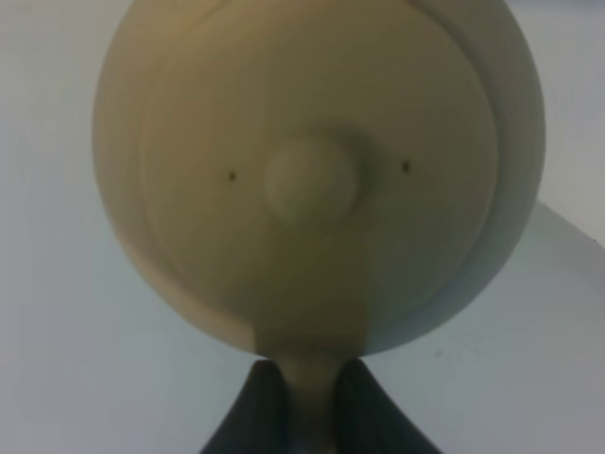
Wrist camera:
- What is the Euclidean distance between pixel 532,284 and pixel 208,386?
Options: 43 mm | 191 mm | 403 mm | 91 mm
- 191 mm
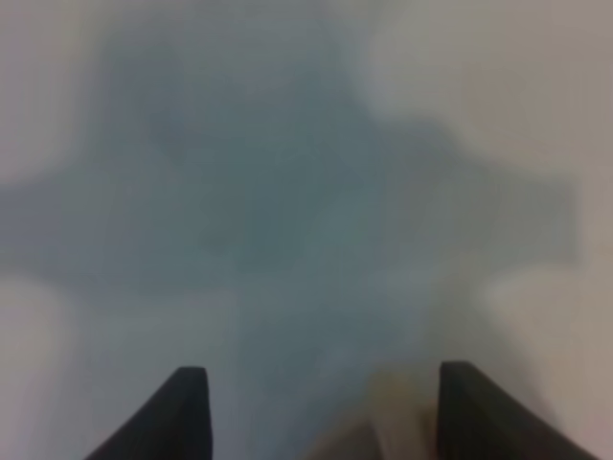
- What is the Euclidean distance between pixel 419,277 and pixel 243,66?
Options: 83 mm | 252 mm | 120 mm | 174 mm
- 83 mm
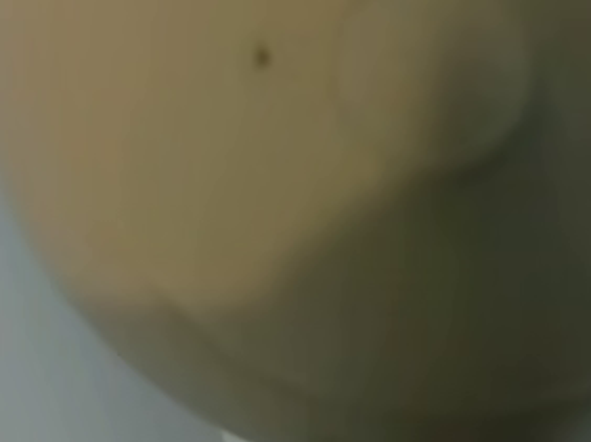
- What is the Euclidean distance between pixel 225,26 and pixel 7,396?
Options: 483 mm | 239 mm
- 239 mm
